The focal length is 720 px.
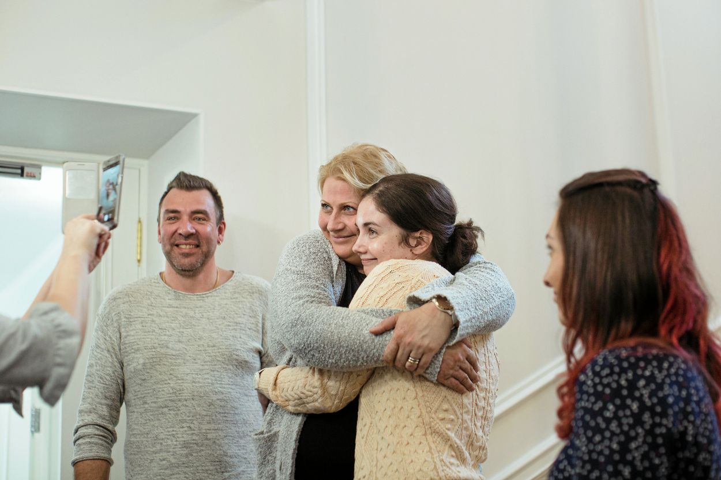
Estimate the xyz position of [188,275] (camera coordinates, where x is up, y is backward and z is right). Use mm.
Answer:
(-121, -2473, -591)

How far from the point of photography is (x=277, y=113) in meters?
3.01

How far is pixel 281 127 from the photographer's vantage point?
300 cm

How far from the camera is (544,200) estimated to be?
2.85m

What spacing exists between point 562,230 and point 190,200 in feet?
5.45

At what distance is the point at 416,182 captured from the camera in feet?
5.29

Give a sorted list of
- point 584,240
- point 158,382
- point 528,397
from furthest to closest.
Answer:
point 528,397 > point 158,382 > point 584,240

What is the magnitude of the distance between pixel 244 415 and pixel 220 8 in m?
1.65

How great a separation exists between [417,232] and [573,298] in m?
0.56

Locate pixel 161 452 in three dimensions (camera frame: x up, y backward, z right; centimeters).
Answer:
(-65, -220, -61)

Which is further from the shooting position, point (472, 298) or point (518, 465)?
point (518, 465)

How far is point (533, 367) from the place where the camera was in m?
2.73

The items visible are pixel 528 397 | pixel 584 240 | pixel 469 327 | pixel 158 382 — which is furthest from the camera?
pixel 528 397

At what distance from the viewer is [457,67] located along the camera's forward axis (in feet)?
9.82

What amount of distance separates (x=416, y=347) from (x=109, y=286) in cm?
205

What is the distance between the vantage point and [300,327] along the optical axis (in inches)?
58.4

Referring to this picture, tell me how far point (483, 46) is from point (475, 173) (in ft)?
1.77

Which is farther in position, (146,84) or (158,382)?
(146,84)

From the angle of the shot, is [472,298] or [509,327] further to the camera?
[509,327]

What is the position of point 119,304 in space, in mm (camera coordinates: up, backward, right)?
(-212, -2365, -793)

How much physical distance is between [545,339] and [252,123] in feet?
4.75

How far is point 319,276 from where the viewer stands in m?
1.66

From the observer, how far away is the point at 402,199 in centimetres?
160
